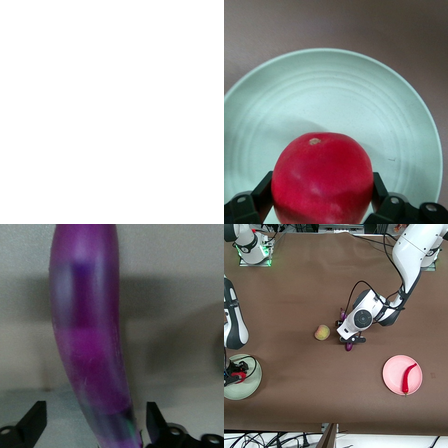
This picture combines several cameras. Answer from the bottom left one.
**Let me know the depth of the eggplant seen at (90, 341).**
Approximately 10.2 centimetres

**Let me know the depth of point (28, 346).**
Approximately 13.1 centimetres

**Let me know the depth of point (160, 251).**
Approximately 11.8 centimetres

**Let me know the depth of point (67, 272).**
Approximately 8.8 centimetres

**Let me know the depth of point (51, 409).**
Approximately 15.6 centimetres

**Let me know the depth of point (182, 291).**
Approximately 13.1 centimetres

